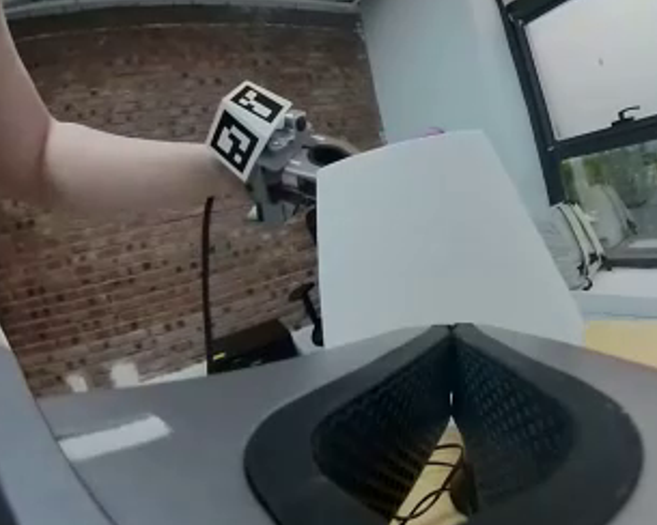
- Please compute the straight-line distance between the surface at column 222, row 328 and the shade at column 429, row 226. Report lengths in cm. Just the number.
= 203.2
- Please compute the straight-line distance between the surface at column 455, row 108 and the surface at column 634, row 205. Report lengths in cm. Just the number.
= 110.5
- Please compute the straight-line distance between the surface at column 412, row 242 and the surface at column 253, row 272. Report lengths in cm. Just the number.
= 197.2
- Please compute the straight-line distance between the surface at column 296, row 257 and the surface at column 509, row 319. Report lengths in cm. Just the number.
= 202.3
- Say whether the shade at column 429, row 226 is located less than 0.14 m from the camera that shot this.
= No
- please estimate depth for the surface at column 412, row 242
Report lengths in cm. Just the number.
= 18.4
